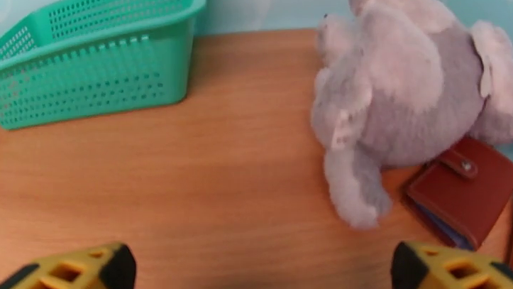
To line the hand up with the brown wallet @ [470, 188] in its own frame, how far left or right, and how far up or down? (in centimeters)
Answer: right 14.7 centimeters and down 4.2 centimeters
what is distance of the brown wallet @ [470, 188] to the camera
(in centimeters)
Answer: 17.4 centimeters
